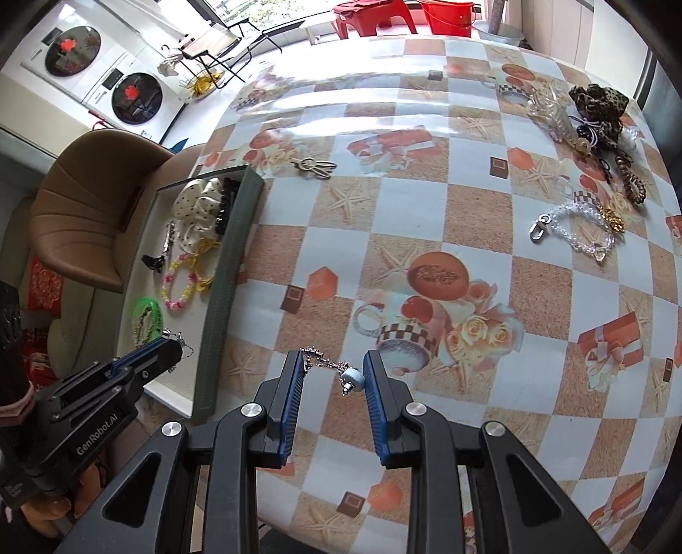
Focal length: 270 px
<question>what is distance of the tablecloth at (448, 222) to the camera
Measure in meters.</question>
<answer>0.224 meters</answer>
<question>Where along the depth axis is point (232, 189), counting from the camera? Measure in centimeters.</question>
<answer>30.2 centimeters</answer>
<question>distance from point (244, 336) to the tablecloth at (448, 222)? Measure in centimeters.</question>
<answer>22.7 centimeters</answer>
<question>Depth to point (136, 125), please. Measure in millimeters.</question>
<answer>1405 millimeters</answer>
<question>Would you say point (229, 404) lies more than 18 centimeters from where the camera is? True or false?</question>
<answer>True</answer>
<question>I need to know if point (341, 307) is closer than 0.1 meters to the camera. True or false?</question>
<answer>False</answer>
